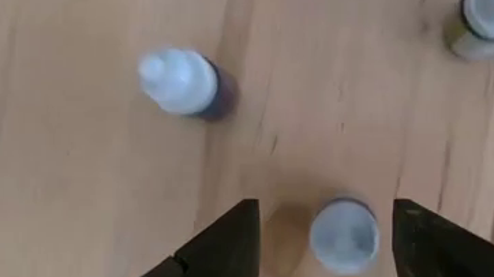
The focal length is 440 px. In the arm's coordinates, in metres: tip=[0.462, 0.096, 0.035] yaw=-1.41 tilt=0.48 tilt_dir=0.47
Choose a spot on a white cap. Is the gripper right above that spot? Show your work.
White cap: pixel (343, 236)
Where the gripper would land: (331, 215)
Offset right in the image ≈ 0.003 m
Offset up in the image ≈ -0.005 m
Image right, in the arm's axes = (cos(yaw), sin(yaw)) = (cos(-1.41), sin(-1.41)) = (0.160, -0.987)
Image up, in the arm's axes = (-sin(yaw), cos(yaw)) = (0.987, 0.160)
Move = offset right * image right + offset up * image up = 0.003 * (0.160, -0.987) + (-0.005) * (0.987, 0.160) = (-0.004, -0.004) m
Goal = tip + move = (0.462, 0.096) + (-0.004, -0.004) = (0.458, 0.092) m
Distance to move = sqrt((-0.004)^2 + (-0.004)^2) = 0.006 m
Lined up (within 0.02 m)? 0.006 < 0.02, so yes
